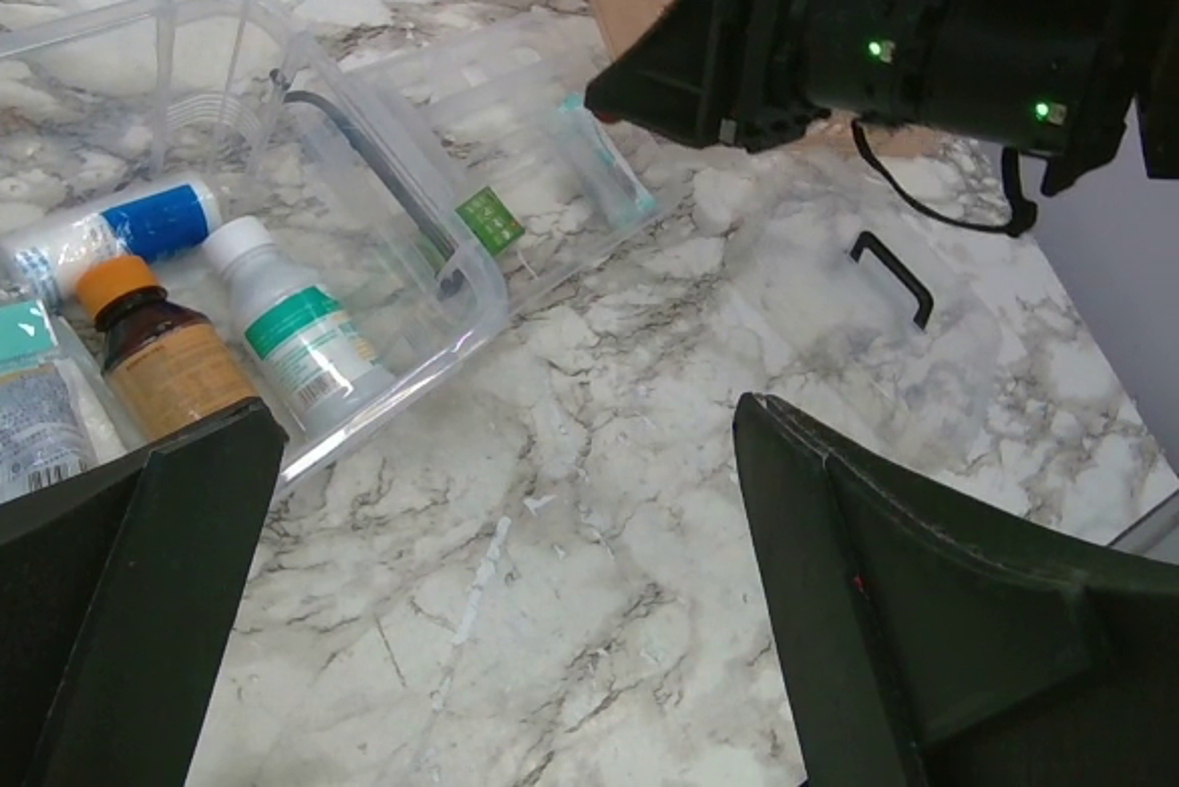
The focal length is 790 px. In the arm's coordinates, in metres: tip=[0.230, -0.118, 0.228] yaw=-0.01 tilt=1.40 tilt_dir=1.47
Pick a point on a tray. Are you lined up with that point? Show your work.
Tray: at (495, 103)
Where the gripper would land if lowered vertically: (279, 592)
Gap right in the image ≈ 0.088 m
Gap up in the image ≈ 0.296 m
Image right, in the arm's axes = (cos(yaw), sin(yaw)) = (cos(-0.01), sin(-0.01)) = (1.000, -0.010)
Image up, in the arm's axes = (-sin(yaw), cos(yaw)) = (0.010, 1.000)
Move = gap right · image right + gap up · image up = 0.088 · (1.000, -0.010) + 0.296 · (0.010, 1.000) = (0.091, 0.295) m
Goal = tip + move = (0.230, -0.118) + (0.091, 0.295) = (0.321, 0.177) m
Length of the move = √(0.091² + 0.295²) = 0.309 m
Lined up (within 0.02 m)? 0.309 ≥ 0.02, so no
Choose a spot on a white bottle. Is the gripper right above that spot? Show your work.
White bottle: at (304, 335)
Where the gripper would land if lowered vertically: (279, 592)
Gap right in the image ≈ -0.012 m (measured in the arm's xy plane; from this camera angle, the point appears right of the landing spot)
Gap up in the image ≈ 0.093 m
Image right, in the arm's axes = (cos(yaw), sin(yaw)) = (cos(-0.01), sin(-0.01)) = (1.000, -0.010)
Image up, in the arm's axes = (-sin(yaw), cos(yaw)) = (0.010, 1.000)
Move = gap right · image right + gap up · image up = -0.012 · (1.000, -0.010) + 0.093 · (0.010, 1.000) = (-0.011, 0.093) m
Goal = tip + move = (0.230, -0.118) + (-0.011, 0.093) = (0.219, -0.025) m
Length of the move = √((-0.011)² + 0.093²) = 0.094 m
Lined up (within 0.02 m)? 0.094 ≥ 0.02, so no
